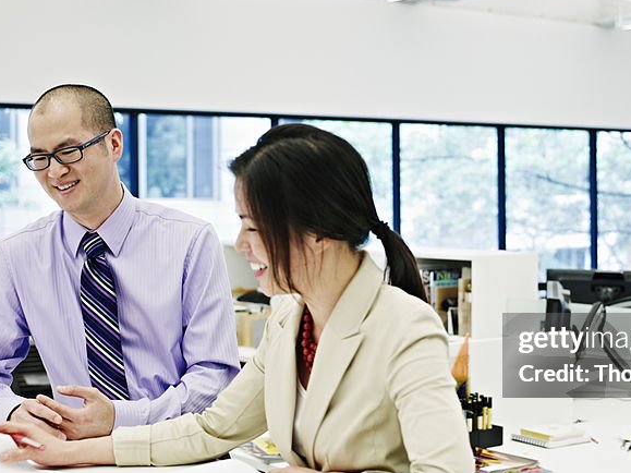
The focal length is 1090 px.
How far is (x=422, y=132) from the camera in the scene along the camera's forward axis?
9.29 m

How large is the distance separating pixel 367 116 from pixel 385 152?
49 cm

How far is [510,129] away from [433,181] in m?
0.95

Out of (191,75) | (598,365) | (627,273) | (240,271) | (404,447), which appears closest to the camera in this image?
(404,447)

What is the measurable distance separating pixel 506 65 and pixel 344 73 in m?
1.69

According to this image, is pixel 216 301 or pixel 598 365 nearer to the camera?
pixel 216 301

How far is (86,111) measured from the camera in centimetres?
219

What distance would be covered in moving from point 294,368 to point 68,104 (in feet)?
2.75

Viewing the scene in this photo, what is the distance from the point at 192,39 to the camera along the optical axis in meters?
7.97

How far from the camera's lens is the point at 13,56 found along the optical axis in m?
7.27

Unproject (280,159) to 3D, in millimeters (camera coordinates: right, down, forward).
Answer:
(-47, -106, 1508)

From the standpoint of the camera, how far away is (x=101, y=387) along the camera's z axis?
219 centimetres

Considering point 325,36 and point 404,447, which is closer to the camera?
point 404,447

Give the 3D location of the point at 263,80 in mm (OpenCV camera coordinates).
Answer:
(-391, -1176, 8247)

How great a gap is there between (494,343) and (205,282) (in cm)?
154

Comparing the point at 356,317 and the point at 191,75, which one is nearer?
the point at 356,317

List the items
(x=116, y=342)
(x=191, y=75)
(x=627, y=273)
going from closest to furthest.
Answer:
(x=116, y=342), (x=627, y=273), (x=191, y=75)

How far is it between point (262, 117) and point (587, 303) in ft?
13.4

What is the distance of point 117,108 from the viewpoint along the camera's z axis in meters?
7.79

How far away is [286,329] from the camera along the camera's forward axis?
1681 millimetres

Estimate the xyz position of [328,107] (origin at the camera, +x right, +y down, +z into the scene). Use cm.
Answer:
(10, -101, 855)

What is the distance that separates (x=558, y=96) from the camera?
981 cm

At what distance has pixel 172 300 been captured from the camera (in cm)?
218
